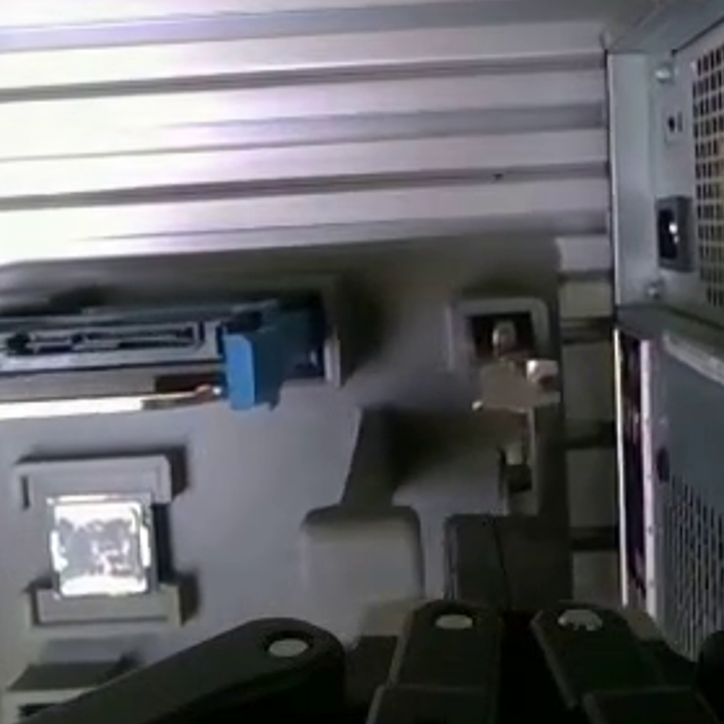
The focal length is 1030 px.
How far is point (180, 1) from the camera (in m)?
0.37
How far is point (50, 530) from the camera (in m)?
0.36
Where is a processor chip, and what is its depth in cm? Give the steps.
Pixel: (99, 535)
Edge pixels: (50, 546), (151, 546)
Size in pixels = 151 - 50 = 101 px
Real size: about 3.6 cm
Depth = focal length * real size / size in pixels = 1030 * 3.6 / 101 = 36.7 cm
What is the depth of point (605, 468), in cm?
38.1
